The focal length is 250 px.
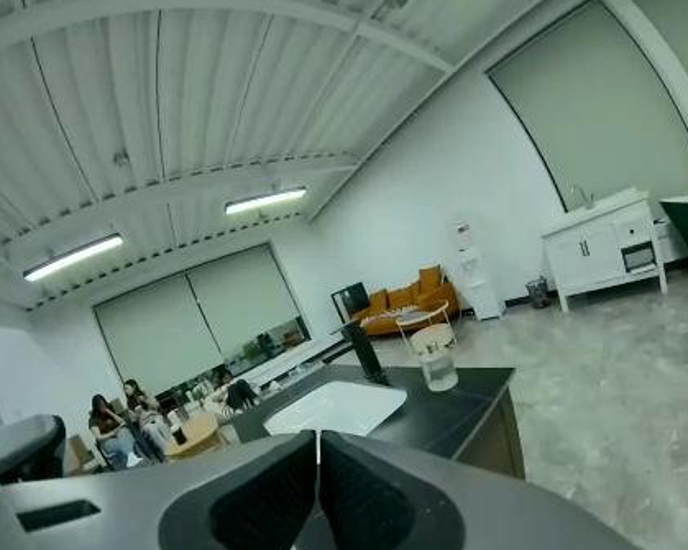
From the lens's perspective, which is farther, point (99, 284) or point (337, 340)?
point (337, 340)

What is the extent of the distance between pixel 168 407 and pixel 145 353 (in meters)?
1.035

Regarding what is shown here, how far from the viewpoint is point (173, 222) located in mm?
3134

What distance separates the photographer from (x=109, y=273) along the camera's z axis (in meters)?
3.147

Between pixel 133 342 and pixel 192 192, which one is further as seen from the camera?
pixel 133 342

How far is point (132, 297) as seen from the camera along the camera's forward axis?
343.5cm

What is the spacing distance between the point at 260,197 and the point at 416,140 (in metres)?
2.243

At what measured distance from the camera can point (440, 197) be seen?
10.730 ft

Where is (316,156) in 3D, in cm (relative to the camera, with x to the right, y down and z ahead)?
(-38.0, -173.7, 350.7)

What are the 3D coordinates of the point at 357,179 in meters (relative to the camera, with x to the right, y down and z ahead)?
(0.242, -1.659, 4.271)

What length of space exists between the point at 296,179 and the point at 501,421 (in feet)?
13.321

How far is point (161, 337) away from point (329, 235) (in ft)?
12.536

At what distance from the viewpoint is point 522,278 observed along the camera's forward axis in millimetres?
2720

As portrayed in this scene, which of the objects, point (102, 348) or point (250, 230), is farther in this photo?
point (250, 230)

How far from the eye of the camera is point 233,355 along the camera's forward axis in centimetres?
414.5

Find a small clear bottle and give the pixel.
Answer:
[440,362]

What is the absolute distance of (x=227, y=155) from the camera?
2520 millimetres

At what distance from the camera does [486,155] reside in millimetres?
2660
